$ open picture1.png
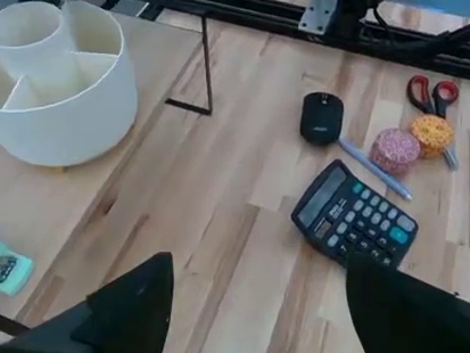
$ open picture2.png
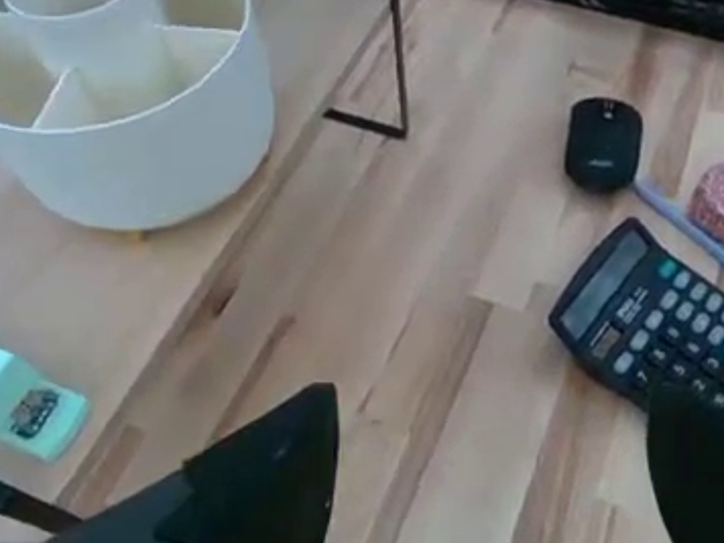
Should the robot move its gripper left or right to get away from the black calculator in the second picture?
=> left
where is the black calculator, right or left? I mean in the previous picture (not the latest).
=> right
